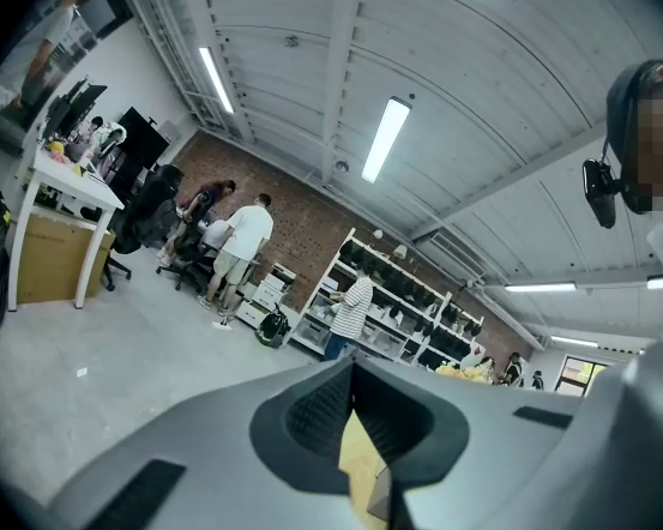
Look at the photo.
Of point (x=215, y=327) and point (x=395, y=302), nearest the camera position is point (x=215, y=327).
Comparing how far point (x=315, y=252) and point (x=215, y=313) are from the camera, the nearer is point (x=215, y=313).
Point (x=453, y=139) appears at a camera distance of 1.34 m.
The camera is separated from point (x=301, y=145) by 2.88 m.
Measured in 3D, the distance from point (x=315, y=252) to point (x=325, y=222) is 0.59 m.
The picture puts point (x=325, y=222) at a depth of 3.30 m.
